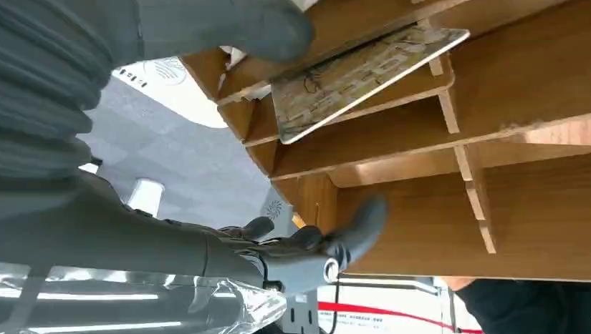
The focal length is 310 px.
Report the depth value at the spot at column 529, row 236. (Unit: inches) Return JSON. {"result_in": 6.0}
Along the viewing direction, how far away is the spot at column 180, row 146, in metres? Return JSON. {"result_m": 2.136}
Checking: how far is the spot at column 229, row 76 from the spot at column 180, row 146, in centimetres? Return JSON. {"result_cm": 212.5}
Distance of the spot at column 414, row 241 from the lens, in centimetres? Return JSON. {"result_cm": 18.7}
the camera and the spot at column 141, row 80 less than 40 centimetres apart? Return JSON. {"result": true}
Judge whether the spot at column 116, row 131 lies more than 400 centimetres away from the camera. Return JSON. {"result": false}
